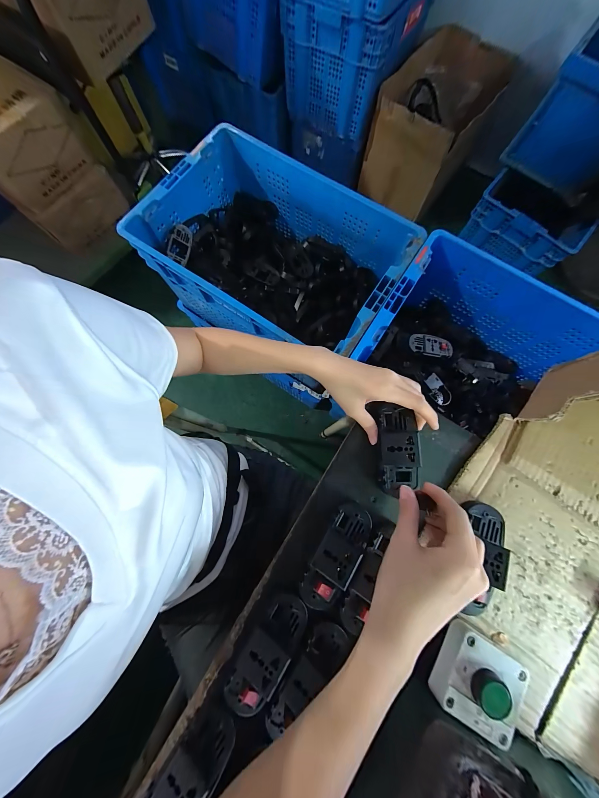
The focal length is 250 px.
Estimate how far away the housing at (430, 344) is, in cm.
56.6
